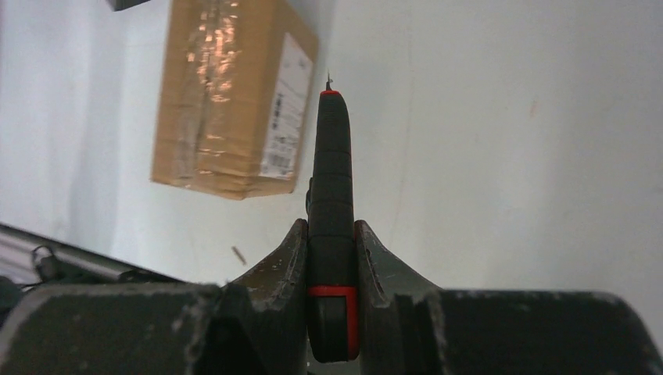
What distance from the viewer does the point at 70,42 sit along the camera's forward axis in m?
0.494

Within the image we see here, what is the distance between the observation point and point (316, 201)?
126mm

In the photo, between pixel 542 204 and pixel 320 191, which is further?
pixel 542 204

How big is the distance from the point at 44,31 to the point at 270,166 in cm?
48.7

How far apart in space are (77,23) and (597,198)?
0.691 m

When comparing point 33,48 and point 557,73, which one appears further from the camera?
point 33,48

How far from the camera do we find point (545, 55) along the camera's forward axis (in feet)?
1.017

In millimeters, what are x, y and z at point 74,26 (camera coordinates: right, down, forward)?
(-383, -238, 490)

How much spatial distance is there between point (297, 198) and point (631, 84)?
0.335 meters

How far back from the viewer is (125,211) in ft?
1.559

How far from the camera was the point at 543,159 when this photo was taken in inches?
12.35

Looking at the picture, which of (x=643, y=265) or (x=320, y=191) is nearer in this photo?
(x=320, y=191)

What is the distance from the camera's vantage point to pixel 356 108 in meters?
0.366

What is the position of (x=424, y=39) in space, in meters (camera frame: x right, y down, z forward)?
(0.092, -0.152, 0.342)

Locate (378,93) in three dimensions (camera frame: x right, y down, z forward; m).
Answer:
(0.046, -0.101, 0.358)

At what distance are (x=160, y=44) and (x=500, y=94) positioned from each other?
1.386 feet

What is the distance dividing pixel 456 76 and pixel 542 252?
7.47 inches

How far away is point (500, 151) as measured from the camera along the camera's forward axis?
0.325m

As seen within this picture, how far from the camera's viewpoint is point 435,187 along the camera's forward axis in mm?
344

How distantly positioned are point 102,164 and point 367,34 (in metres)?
0.414

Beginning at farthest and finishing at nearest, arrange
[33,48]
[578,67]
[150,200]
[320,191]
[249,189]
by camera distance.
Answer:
[33,48]
[150,200]
[578,67]
[249,189]
[320,191]

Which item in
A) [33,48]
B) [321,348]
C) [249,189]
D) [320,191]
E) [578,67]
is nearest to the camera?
[321,348]

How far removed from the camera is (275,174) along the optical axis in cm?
32.6
